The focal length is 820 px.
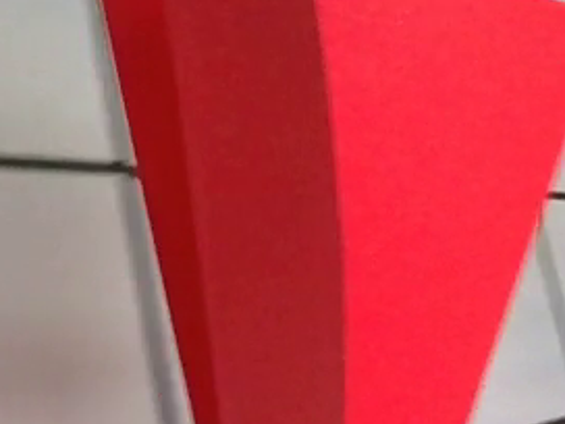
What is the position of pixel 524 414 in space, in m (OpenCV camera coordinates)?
(0.095, 0.080, 0.314)

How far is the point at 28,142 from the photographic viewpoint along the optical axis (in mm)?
223

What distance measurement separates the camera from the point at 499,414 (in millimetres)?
305

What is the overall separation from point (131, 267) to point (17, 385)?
0.046m

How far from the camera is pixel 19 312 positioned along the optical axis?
20.6 cm

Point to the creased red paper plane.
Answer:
(329, 221)

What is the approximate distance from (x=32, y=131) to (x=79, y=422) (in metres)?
0.078

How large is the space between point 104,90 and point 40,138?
27 mm

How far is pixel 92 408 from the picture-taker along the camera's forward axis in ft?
0.685

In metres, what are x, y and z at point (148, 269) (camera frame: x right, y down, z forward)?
(-0.037, 0.016, 0.233)

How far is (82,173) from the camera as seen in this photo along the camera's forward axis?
0.230 m

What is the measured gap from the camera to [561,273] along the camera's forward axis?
36.3 centimetres

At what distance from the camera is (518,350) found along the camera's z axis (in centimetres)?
32.5

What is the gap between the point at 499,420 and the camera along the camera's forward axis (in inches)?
11.95
